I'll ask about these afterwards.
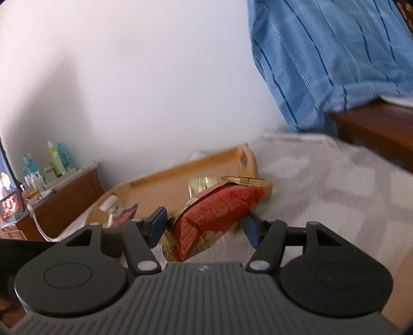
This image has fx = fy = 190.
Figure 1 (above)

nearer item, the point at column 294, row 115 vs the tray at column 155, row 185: The tray at column 155, row 185.
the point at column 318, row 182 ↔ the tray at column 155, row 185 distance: 0.36 m.
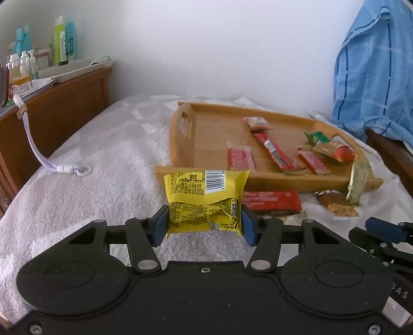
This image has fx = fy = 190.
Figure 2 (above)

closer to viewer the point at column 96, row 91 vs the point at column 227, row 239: The point at column 227, row 239.
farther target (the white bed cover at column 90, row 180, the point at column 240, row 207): The white bed cover at column 90, row 180.
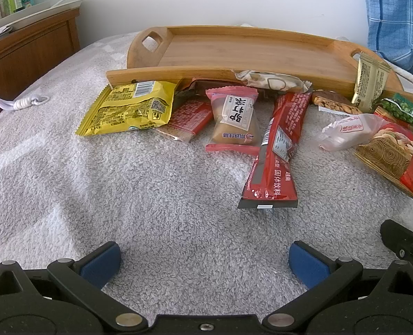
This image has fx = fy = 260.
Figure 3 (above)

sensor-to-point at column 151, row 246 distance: 0.14 m.
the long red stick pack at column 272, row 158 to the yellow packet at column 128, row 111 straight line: 0.12 m.
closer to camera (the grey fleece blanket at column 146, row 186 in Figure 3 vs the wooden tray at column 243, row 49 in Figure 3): The grey fleece blanket.
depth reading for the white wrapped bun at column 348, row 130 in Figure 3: 0.17 m.
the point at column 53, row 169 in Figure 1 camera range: 0.73 m.
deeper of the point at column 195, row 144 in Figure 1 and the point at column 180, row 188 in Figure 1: The point at column 195, row 144 in Figure 1.
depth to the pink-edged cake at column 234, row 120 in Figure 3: 0.20 m.
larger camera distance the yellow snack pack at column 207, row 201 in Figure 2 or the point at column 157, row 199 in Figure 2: The point at column 157, row 199 in Figure 2.
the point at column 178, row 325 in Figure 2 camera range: 0.04 m.
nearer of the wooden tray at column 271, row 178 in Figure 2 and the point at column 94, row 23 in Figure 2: The wooden tray at column 271, row 178 in Figure 2.
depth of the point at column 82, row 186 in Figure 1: 0.67 m.
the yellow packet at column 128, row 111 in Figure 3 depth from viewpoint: 0.20 m.
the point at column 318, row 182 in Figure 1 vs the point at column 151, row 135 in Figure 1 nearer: The point at column 318, row 182 in Figure 1.
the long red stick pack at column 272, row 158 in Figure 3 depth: 0.17 m.
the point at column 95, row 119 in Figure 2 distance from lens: 0.41 m.
